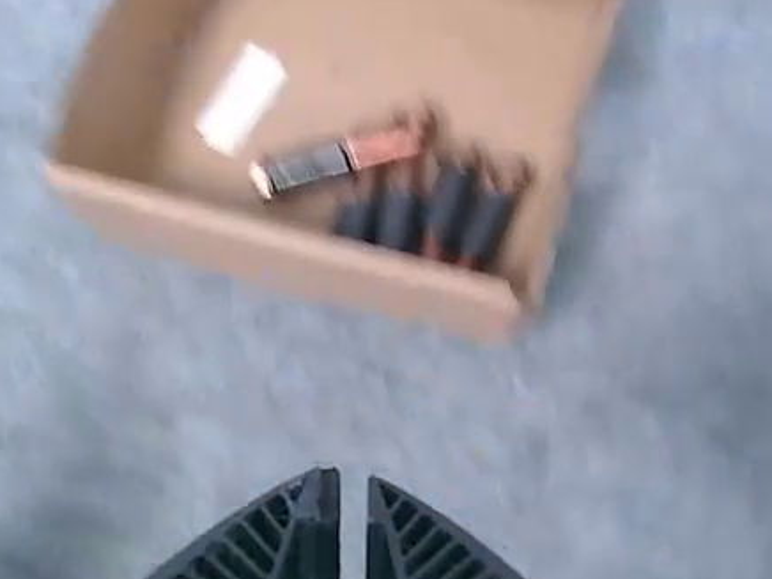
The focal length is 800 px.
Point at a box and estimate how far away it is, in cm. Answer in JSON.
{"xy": [489, 29], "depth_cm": 37.5}
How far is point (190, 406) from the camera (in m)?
0.340
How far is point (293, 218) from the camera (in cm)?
35.9
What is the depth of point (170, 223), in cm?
30.3
